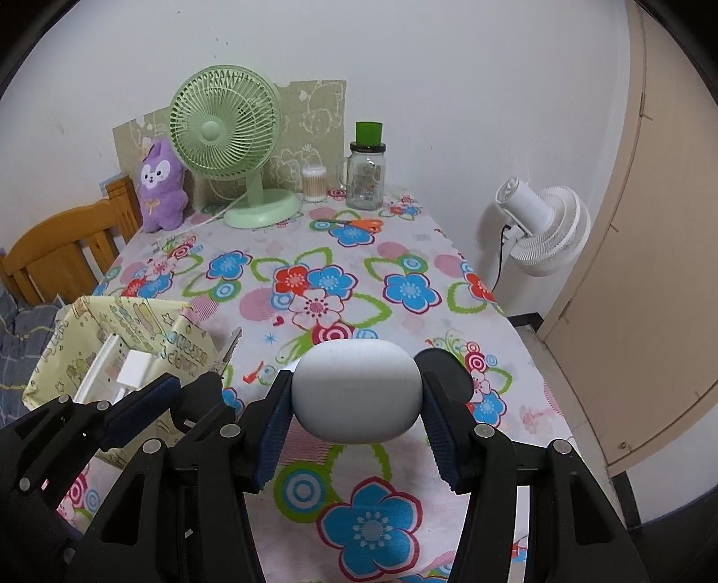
Q1. In this image, is the white pod at (356, 390) over 0.047 meters away from the camera? (yes/no)
A1. yes

Q2. The point at (410, 471) vs the point at (223, 158), which is nearer the lens?
A2. the point at (410, 471)

Q3. So how far away from us is the point at (404, 485) in this picture? Roughly is fine.
A3. about 0.20 meters

Q4. Measure how much further back the point at (164, 263) is relative to the point at (235, 317). Roughly is fine.
A4. about 0.09 meters

Q5. the point at (406, 442) vs the point at (493, 196), which is further away
A5. the point at (493, 196)

